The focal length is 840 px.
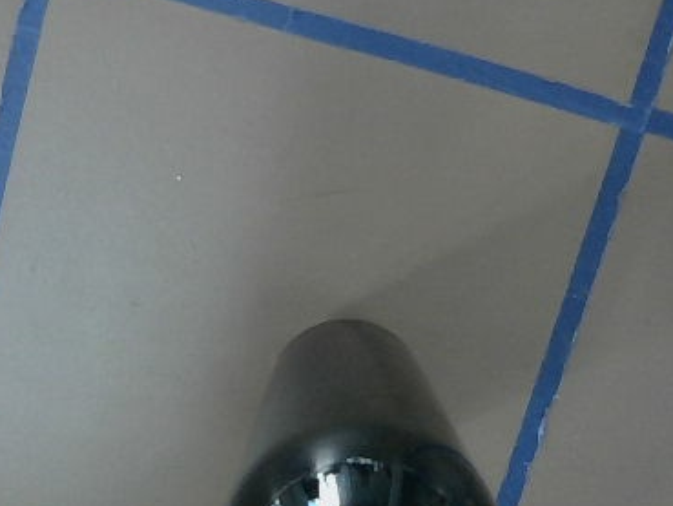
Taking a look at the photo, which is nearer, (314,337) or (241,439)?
(314,337)

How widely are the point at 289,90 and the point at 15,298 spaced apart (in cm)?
14.2

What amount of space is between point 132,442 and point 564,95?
0.747 ft

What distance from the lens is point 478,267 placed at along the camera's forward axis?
0.347 metres

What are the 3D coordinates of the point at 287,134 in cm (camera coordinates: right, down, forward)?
(-2.0, -4.7, 34.1)

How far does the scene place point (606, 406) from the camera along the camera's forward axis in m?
0.354

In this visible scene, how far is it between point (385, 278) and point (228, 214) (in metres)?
0.069

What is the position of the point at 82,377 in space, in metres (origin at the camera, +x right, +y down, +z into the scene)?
(-0.107, 0.052, 0.349)

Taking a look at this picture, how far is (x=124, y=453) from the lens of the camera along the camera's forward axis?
0.353 metres

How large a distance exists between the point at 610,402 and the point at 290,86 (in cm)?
18.5

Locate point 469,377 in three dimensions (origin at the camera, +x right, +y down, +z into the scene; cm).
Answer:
(5.5, 5.2, 35.2)

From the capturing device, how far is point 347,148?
0.342m

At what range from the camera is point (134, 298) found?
34.7 cm

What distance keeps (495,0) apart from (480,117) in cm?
4.5

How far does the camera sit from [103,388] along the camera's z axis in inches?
13.78

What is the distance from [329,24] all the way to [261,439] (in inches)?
7.02

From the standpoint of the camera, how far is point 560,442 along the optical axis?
0.355 meters

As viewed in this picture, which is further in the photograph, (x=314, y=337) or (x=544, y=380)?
(x=544, y=380)

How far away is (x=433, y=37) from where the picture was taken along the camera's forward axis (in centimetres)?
33.8

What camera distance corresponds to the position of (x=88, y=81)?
1.108 ft
